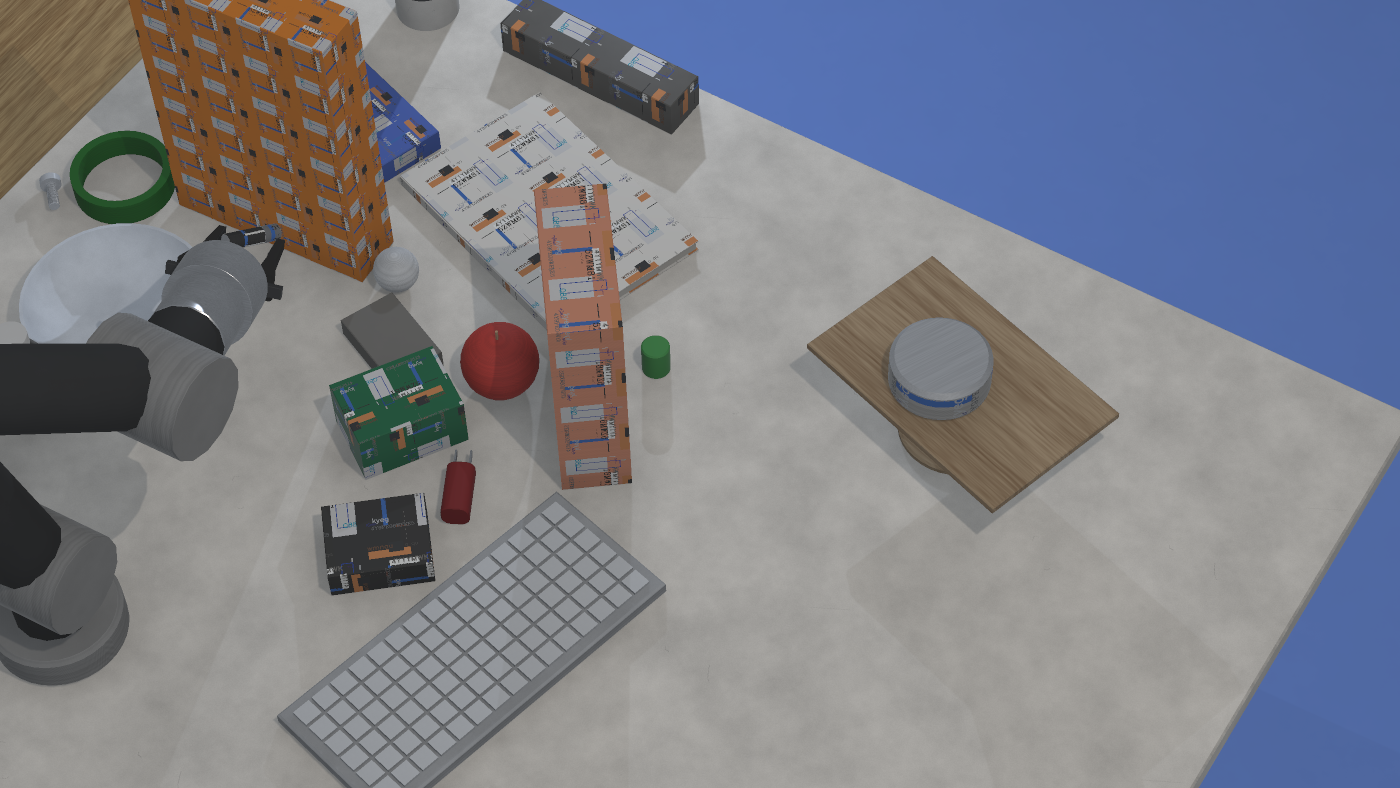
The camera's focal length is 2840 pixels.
**The spot at (x=1021, y=95) and the battery at (x=254, y=235): which is further from the camera? Reply in plain English.**
That would be the spot at (x=1021, y=95).

**In three-dimensional space, how far apart are the battery at (x=254, y=235) and the box at (x=399, y=412)? Reply in plain English.**
roughly 0.6 ft

**distance from the spot at (x=293, y=127) to the cylinder at (x=655, y=357)? Reply in plain English.**
Approximately 1.2 ft.

**How far away from the viewer does the spot at (x=495, y=593) sit? Reply in plain English.**
The depth is 7.5 ft.

**Estimate the camera's range to the box at (x=399, y=412). Reply in plain English.**
It's roughly 7.7 ft from the lens.

**Could you work out the distance between the spot at (x=231, y=420) and the spot at (x=514, y=425)? Reply in plain English.**
The distance is about 0.8 ft.

**Give me the depth of the cylinder at (x=655, y=357). Reply in plain English.**
Depth: 7.9 ft.

